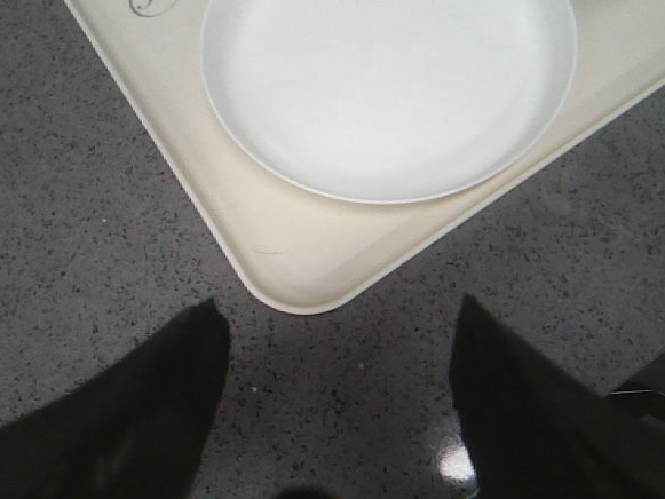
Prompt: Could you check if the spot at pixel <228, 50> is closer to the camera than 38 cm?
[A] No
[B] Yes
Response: [B] Yes

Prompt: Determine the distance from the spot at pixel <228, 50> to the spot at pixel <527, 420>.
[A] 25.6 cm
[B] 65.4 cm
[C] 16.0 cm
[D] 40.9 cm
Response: [A] 25.6 cm

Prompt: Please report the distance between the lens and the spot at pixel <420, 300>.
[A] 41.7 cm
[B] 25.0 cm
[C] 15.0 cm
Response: [B] 25.0 cm

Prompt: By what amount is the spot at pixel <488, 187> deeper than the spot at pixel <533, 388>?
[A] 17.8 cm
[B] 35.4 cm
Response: [A] 17.8 cm

